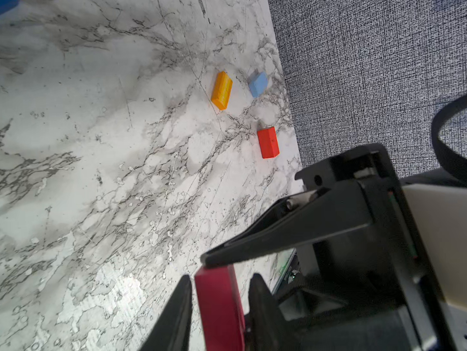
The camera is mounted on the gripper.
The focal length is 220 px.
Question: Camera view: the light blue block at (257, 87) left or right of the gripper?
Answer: right

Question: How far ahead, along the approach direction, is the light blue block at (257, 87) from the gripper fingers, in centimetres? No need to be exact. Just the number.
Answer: 43

